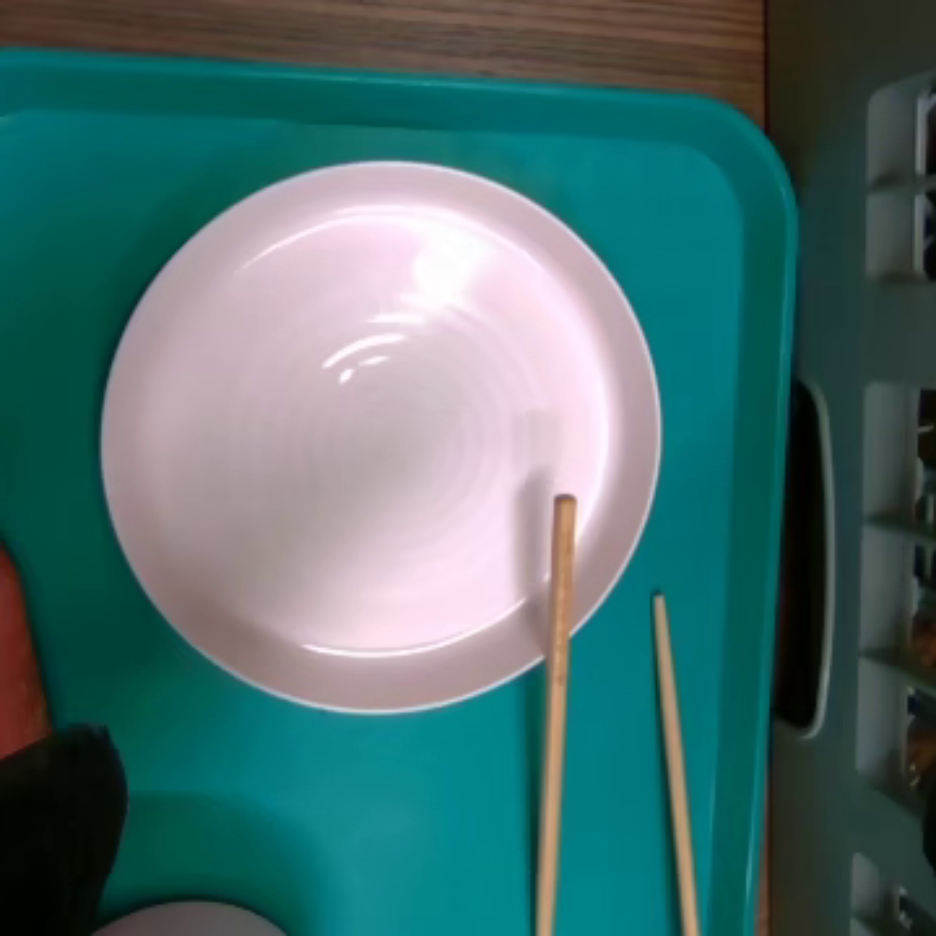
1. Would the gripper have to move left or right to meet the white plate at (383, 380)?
left
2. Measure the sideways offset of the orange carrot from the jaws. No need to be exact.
left: 0.16 meters
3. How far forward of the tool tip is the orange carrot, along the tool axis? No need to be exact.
approx. 0.14 meters
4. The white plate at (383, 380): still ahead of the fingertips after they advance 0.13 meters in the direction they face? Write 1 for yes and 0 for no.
1
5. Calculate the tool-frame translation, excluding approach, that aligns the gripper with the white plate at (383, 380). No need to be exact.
left: 0.05 meters, then down: 0.03 meters
